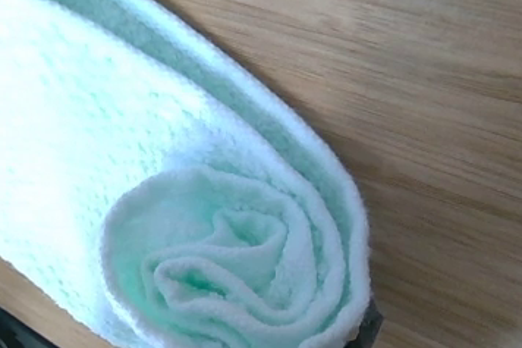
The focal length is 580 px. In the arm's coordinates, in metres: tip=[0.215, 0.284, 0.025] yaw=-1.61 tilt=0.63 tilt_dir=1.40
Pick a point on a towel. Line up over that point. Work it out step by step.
Towel: pixel (123, 165)
Going straight down, the gripper lands at: (297, 292)
Error right in the image: about -0.044 m
Error up in the image: about 0.031 m
Image right, in the arm's axes = (cos(yaw), sin(yaw)) = (cos(-1.61), sin(-1.61)) = (-0.039, -0.999)
Image up, in the arm's axes = (-sin(yaw), cos(yaw)) = (0.999, -0.039)
Move = error right * image right + error up * image up = -0.044 * (-0.039, -0.999) + 0.031 * (0.999, -0.039) = (0.033, 0.043) m
New position = tip + move = (0.215, 0.284) + (0.033, 0.043) = (0.248, 0.327) m
Length of the move = sqrt(0.033^2 + 0.043^2) = 0.054 m
Lined up already (within 0.02 m)? 0.054 >= 0.02, so no
